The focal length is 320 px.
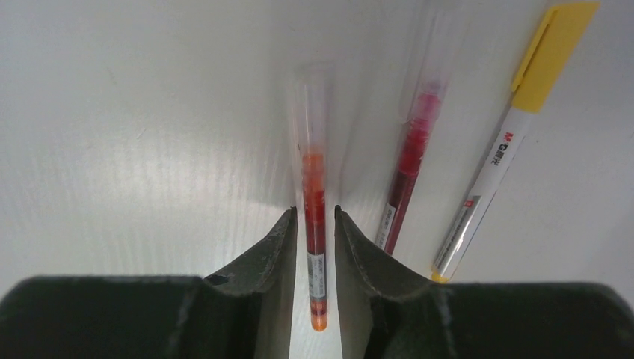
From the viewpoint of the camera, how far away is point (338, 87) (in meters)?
0.131

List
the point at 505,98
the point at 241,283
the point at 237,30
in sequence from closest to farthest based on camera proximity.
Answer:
1. the point at 241,283
2. the point at 237,30
3. the point at 505,98

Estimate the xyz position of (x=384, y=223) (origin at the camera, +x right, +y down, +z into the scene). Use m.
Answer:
(0.032, 0.022, 0.161)

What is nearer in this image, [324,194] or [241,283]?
[241,283]

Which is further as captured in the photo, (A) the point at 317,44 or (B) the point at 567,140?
(B) the point at 567,140

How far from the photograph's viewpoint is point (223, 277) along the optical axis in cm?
7.4

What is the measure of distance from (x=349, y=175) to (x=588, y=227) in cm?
14.4

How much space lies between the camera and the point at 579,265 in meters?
0.193

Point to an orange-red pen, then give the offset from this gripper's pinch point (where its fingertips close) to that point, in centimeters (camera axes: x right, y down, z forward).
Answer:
[313, 194], offset (-0.1, -1.0, -0.2)

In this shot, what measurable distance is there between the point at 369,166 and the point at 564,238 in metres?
0.128

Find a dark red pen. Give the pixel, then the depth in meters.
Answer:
(410, 164), 0.144 meters

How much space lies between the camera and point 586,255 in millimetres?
190

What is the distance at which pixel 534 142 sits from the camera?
0.496ft

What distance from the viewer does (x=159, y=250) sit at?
0.524ft

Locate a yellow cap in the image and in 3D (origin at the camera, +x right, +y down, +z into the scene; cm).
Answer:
(553, 45), at (9.2, -5.3, 12.5)

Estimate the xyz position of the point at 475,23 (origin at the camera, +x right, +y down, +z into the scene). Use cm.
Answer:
(6.0, -6.1, 12.4)

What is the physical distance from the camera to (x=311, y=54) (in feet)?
0.407

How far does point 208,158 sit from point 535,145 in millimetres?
152

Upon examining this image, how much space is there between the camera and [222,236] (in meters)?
0.159

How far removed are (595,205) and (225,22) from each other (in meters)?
0.205
